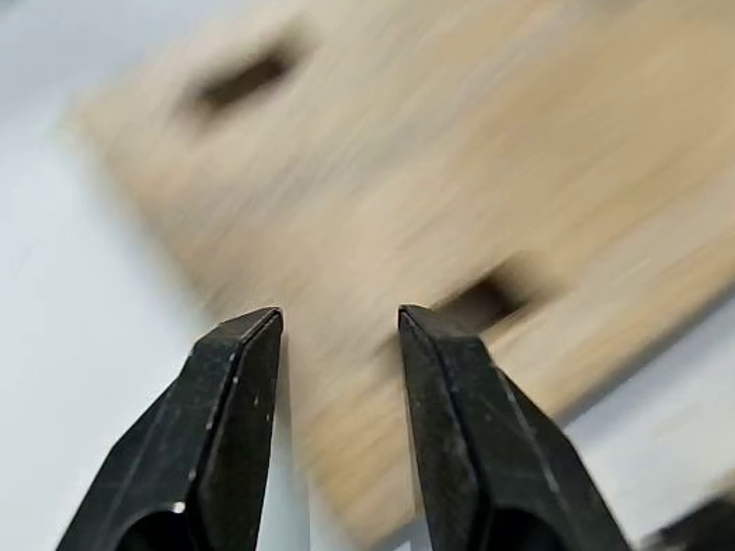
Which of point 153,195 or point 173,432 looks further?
point 153,195

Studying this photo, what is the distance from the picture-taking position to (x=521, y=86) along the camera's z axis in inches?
4.94

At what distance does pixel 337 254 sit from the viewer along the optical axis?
0.358 ft

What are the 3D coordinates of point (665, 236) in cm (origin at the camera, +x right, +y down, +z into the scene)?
(7.2, -0.9, 10.8)

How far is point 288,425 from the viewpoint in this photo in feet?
0.315

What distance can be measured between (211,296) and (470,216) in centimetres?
7.0

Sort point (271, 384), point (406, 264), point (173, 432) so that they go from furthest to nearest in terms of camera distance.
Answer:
point (406, 264)
point (271, 384)
point (173, 432)

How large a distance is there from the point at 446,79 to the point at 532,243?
2.18 inches

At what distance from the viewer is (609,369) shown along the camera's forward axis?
98 millimetres

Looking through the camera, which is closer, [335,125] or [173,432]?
[173,432]

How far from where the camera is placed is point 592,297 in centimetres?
10.3

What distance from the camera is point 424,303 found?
0.340ft

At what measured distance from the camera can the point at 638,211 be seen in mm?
110

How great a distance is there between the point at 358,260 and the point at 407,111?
1.87 inches

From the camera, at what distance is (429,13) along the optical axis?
0.137 meters

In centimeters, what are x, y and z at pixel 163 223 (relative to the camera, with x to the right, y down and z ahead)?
(-5.7, -1.4, 11.6)

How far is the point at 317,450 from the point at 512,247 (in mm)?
67

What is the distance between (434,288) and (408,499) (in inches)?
1.88

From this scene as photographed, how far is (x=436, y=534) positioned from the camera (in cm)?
6.8

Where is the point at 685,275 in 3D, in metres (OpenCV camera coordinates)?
(0.075, 0.000, 0.105)

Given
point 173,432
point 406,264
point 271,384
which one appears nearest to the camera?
point 173,432

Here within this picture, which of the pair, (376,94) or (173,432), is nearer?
(173,432)
